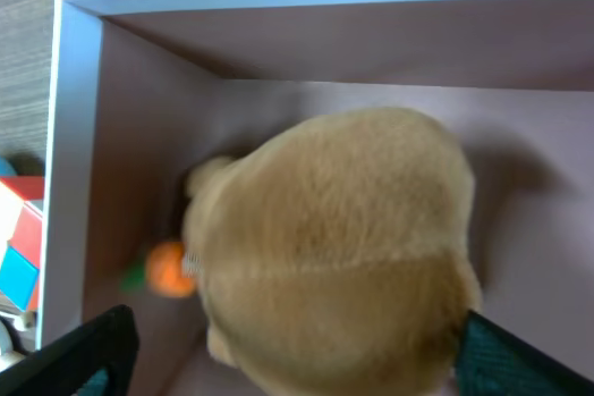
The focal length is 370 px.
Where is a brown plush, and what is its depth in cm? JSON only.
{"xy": [327, 219], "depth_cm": 9.0}
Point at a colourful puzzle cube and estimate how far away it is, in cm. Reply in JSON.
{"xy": [5, 249], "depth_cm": 17.4}
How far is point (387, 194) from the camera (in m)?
0.088
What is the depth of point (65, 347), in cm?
6.9
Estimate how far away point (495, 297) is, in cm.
14.8
